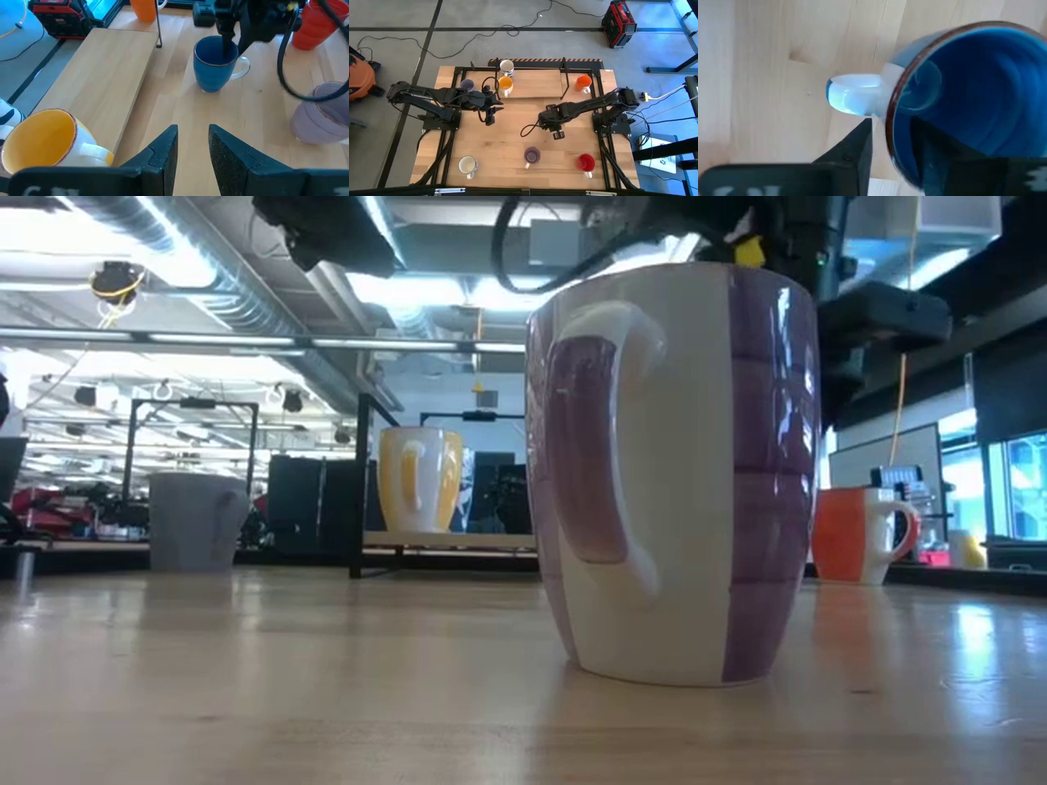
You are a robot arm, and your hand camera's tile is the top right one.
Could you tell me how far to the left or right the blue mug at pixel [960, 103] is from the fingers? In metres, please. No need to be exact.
Around 0.06m to the right.
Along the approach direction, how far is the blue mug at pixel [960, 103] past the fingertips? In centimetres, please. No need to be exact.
Something like 3cm.
